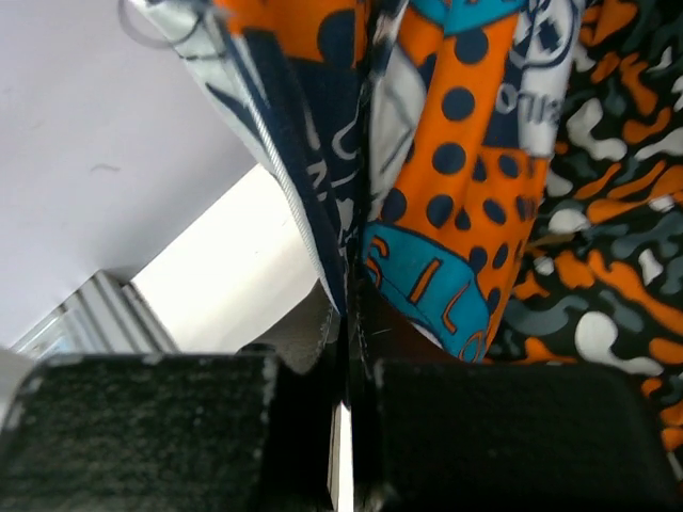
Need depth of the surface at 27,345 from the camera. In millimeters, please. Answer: ~570 millimeters
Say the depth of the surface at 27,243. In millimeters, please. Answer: ~511 millimeters
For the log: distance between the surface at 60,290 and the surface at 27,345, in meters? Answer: ~0.091 meters
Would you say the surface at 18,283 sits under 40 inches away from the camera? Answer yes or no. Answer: yes
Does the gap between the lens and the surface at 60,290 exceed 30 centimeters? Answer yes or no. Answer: yes
